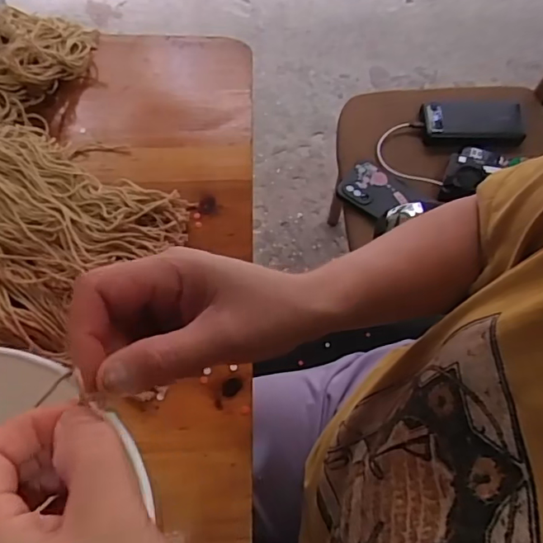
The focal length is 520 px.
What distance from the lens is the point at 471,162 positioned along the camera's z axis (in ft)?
2.527

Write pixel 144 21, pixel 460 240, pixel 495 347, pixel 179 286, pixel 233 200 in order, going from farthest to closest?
pixel 144 21 → pixel 233 200 → pixel 460 240 → pixel 495 347 → pixel 179 286

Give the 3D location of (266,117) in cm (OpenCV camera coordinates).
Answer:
(-1.1, -38.9, 131.1)

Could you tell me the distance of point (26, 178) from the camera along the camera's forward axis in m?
0.376

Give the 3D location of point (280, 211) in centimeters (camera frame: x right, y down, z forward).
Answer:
(2.2, -14.0, 121.6)

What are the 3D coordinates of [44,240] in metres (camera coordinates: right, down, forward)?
(-0.162, -0.022, 0.370)

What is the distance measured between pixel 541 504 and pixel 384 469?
0.110 metres

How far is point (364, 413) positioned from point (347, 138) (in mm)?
515

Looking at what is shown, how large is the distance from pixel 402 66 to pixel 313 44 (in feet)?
0.817

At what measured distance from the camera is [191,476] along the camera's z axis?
341 millimetres

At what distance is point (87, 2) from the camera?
56.68 inches

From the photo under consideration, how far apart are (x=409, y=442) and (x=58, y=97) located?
402 mm

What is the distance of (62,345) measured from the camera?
0.363m

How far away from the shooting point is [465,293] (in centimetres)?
37.2

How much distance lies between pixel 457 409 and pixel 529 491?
5.3 cm

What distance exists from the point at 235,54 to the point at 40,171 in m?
0.217

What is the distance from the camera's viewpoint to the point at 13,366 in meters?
0.238

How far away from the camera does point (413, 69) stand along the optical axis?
1.407 metres

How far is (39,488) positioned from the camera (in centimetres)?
21.4

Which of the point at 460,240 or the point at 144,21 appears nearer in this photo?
the point at 460,240

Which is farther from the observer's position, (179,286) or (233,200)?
(233,200)

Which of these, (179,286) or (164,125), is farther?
(164,125)

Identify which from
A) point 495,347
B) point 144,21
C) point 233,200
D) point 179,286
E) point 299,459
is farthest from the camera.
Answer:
point 144,21
